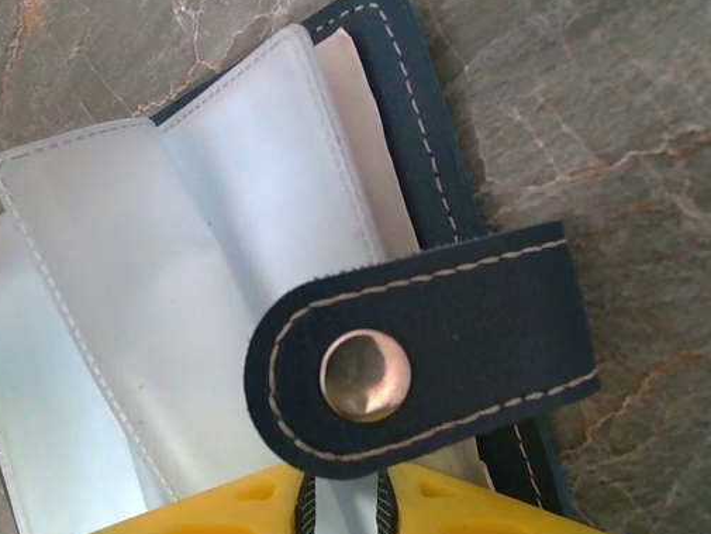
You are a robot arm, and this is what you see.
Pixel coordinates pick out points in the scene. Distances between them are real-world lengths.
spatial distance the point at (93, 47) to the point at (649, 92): 4.5 inches.
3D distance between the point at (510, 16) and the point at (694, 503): 2.8 inches.
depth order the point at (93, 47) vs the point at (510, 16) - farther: The point at (93, 47).
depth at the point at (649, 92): 2.8 inches.
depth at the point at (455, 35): 3.3 inches.
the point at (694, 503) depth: 2.9 inches.
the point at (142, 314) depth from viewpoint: 3.8 inches.
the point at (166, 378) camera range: 3.8 inches.
